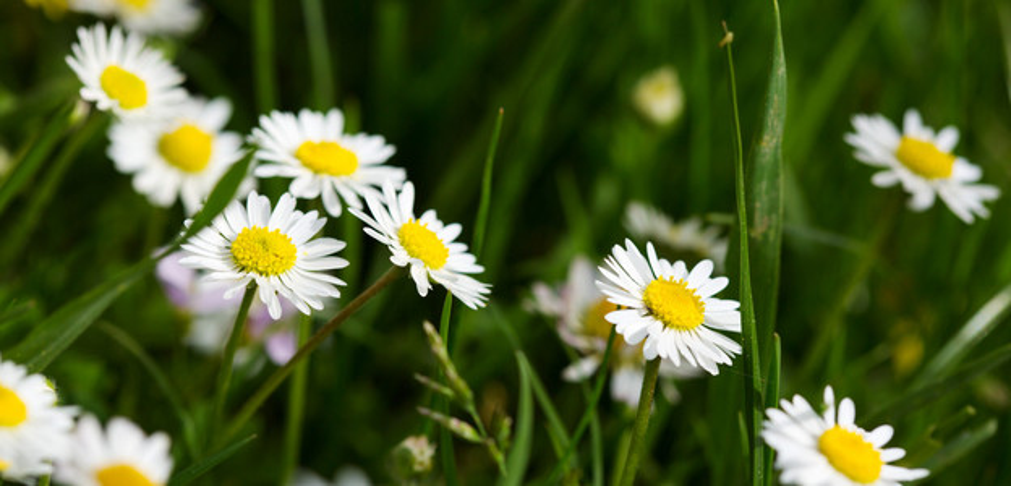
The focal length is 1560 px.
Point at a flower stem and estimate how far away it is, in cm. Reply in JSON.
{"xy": [305, 353], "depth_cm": 21.2}
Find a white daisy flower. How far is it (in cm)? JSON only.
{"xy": [269, 253], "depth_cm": 20.7}
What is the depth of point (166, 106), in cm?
25.3
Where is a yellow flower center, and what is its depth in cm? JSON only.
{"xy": [328, 157], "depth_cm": 23.4}
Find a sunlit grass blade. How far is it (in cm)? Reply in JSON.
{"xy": [112, 287], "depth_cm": 20.4}
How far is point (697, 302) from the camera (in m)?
0.21
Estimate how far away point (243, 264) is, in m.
0.21
